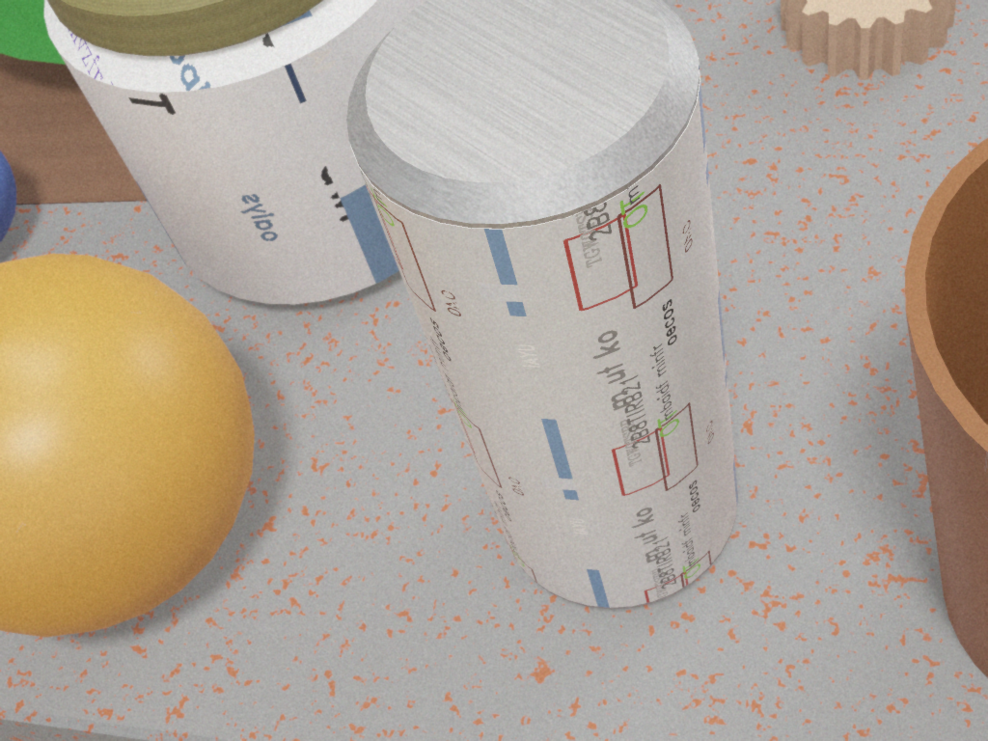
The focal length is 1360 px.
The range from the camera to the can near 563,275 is 20 centimeters.
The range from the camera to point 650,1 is 20 centimeters.
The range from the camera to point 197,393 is 28 centimeters.
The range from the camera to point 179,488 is 27 centimeters.
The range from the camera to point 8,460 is 26 centimeters.
